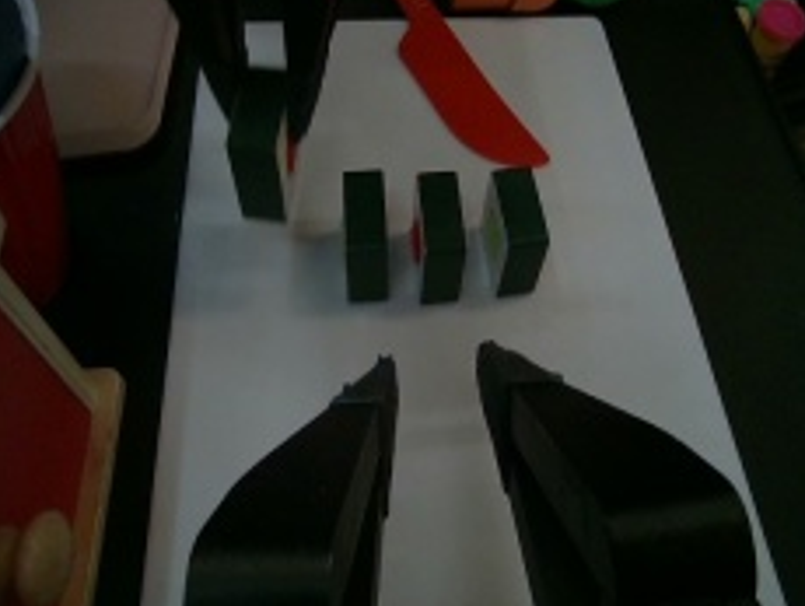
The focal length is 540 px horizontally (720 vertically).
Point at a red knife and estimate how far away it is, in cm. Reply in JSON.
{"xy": [446, 64], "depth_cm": 31.8}
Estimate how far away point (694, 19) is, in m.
0.358
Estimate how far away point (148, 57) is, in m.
0.309
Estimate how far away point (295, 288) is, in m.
0.254
